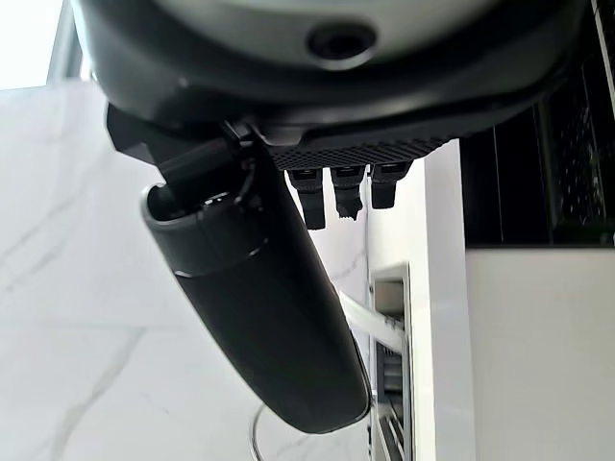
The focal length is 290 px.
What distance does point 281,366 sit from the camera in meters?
0.074

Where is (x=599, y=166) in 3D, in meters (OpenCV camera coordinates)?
(0.344, -0.085, 0.340)

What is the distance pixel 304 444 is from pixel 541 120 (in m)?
0.883

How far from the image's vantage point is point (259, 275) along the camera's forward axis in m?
0.064

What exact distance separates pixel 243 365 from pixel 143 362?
2.958 ft

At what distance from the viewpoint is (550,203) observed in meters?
0.337

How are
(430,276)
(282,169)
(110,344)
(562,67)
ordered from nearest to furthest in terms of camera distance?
(562,67) < (282,169) < (430,276) < (110,344)

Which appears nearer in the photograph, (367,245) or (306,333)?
(306,333)

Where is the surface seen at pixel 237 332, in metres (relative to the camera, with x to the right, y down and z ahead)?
(-0.017, 0.023, 0.070)

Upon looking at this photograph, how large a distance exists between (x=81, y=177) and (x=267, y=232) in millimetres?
1119

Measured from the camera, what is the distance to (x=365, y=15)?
40 millimetres

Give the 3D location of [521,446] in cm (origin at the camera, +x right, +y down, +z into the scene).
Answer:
(22.4, 21.9, 30.2)

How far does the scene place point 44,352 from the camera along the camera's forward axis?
2.640 ft

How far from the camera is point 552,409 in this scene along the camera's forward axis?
305 millimetres

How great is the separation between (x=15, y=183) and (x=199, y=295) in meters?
1.255

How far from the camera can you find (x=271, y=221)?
0.063 metres

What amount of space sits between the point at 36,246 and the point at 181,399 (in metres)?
0.634

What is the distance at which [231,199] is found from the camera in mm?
58

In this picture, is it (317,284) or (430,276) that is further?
(430,276)

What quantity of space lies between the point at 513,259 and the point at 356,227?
543mm

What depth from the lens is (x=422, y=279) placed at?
1.050 ft

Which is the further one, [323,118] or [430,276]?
[430,276]

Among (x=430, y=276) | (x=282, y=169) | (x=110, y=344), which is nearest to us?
(x=282, y=169)
